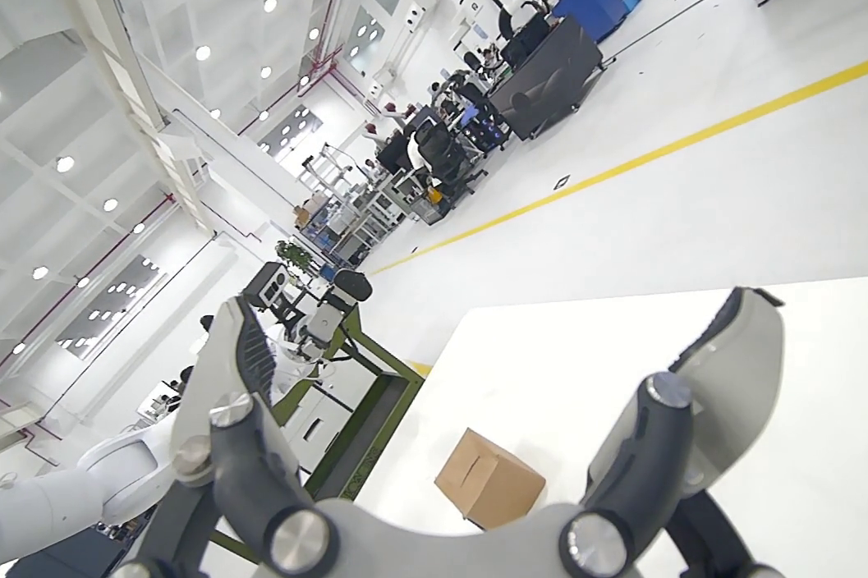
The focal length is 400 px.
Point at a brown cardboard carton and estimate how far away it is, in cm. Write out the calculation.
Location: (484, 479)
Endpoints: (466, 517), (509, 452)
Size in the image = √((509 - 466)² + (517 - 452)²) = 78 px
True size ≈ 8.4 cm
Depth = focal length × true size / size in the image = 400 × 8.4 / 78 = 43.1 cm
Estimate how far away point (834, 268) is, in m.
0.964
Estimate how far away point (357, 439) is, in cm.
128.4
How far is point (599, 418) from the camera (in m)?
0.463
